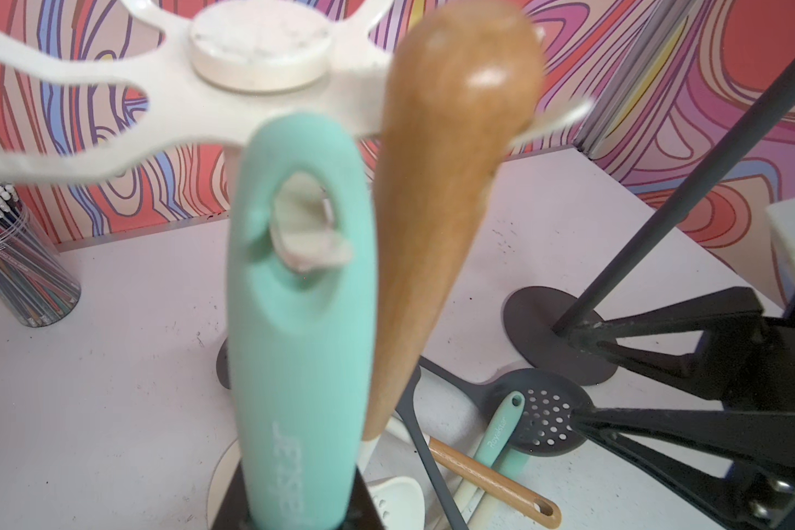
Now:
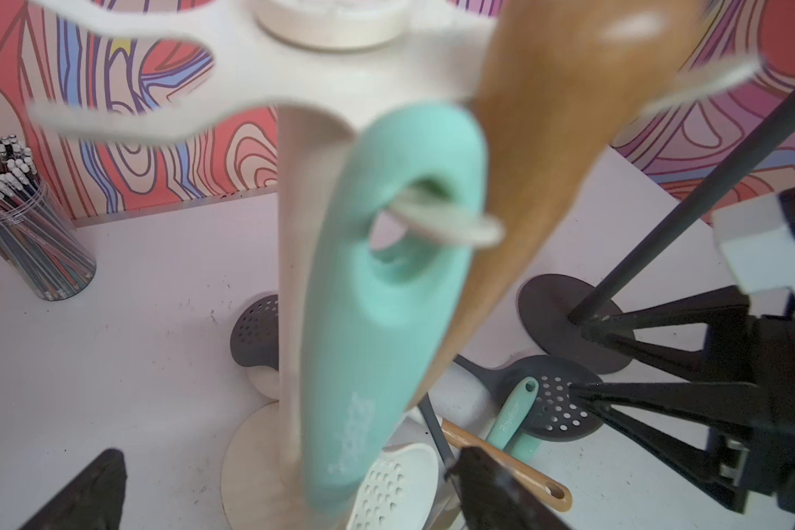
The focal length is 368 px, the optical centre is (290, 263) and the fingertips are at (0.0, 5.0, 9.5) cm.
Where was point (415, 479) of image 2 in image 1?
[400, 517]
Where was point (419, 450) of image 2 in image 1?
[402, 484]
